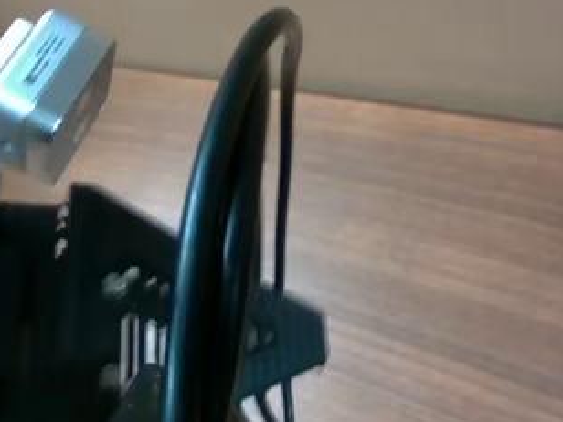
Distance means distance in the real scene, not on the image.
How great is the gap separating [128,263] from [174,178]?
0.525 m

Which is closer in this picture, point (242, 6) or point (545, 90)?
point (545, 90)

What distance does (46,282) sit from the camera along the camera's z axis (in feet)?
0.443

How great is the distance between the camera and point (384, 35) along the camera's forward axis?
56.3cm

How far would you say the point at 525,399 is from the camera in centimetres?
46.4

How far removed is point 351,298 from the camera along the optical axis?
1.754 ft

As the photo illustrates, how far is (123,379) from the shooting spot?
0.138 meters

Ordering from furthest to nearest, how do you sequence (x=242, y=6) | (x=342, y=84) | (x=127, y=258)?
(x=342, y=84), (x=242, y=6), (x=127, y=258)

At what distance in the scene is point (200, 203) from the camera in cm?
7.1

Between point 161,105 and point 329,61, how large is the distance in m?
0.227

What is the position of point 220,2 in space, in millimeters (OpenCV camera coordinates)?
(-64, -219, 609)

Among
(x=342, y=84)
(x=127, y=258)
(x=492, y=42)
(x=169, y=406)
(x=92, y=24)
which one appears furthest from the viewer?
(x=92, y=24)

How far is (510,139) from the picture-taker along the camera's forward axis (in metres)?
0.575

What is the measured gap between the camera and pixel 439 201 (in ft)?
1.842

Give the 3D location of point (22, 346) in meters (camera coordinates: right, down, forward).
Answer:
(-0.058, 0.031, 0.127)

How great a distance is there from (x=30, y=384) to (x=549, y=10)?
1.553 ft

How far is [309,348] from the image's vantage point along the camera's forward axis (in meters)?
0.168

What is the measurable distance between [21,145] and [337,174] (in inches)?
17.88

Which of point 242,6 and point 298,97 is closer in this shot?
point 242,6

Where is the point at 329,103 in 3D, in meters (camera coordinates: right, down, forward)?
(0.050, -0.118, 0.656)

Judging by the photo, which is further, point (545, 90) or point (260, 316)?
point (545, 90)

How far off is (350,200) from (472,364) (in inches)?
7.08
